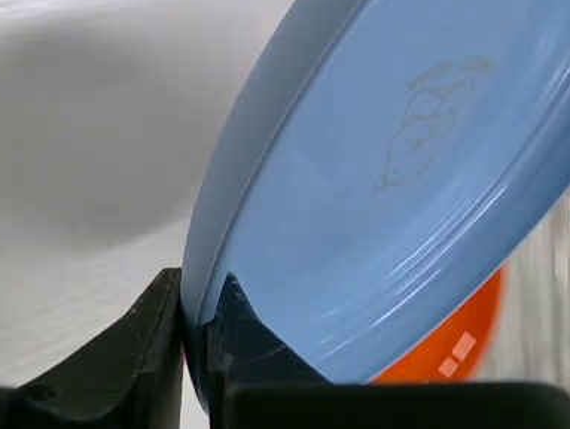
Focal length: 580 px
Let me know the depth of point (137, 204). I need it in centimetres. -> It's about 26.0 centimetres away.
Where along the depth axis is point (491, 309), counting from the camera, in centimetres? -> Approximately 41.1 centimetres.
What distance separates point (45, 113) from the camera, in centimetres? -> Roughly 22.6 centimetres from the viewpoint.
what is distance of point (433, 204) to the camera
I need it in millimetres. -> It's roughly 210 millimetres from the lens.
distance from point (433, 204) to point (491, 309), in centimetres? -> The distance is about 22.9 centimetres.
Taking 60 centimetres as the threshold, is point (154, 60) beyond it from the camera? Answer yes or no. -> no
